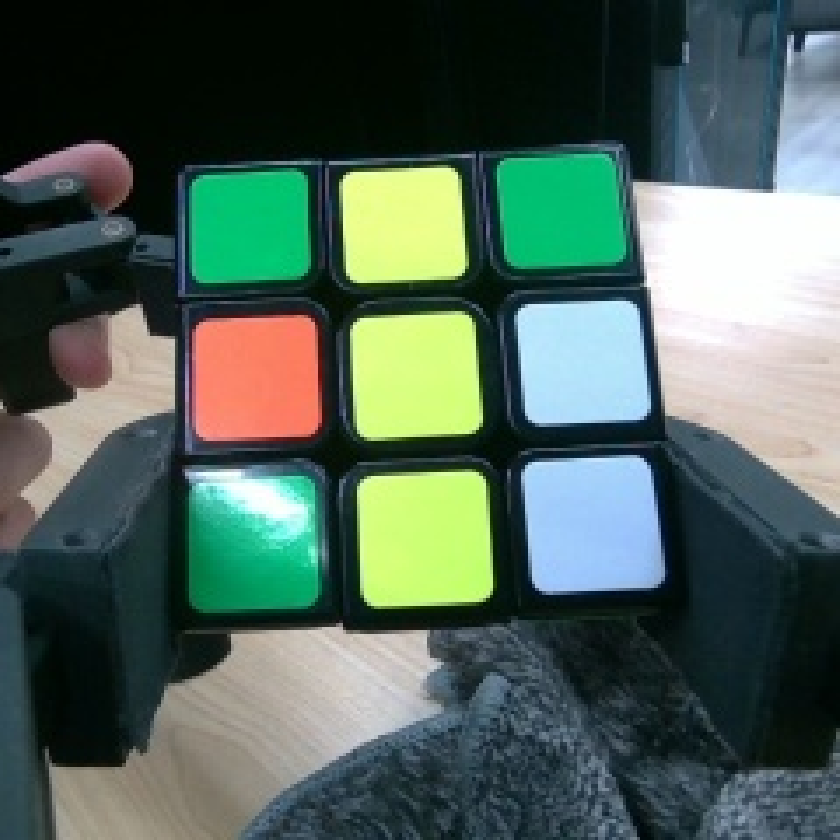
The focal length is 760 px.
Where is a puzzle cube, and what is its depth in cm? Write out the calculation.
Location: (421, 372)
Endpoints: (181, 403), (656, 377)
Size in pixels = sqrt((656 - 181)**2 + (403 - 377)**2) = 476 px
True size ~ 5.8 cm
Distance from the camera = focal length * true size / size in pixels = 760 * 5.8 / 476 = 9.3 cm
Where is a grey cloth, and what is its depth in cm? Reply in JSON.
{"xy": [554, 743], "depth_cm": 15.6}
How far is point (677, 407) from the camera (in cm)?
31.5
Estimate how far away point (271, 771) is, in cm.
21.6
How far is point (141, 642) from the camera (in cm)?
7.6
